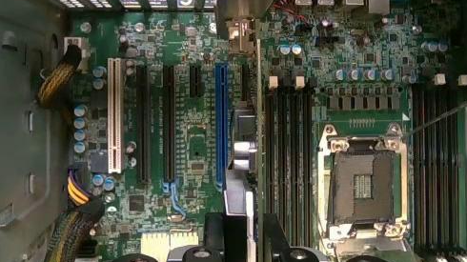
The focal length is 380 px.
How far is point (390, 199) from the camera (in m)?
0.305
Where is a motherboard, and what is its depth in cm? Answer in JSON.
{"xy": [165, 95], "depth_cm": 29.5}
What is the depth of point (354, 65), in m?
0.306
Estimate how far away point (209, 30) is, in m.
0.300
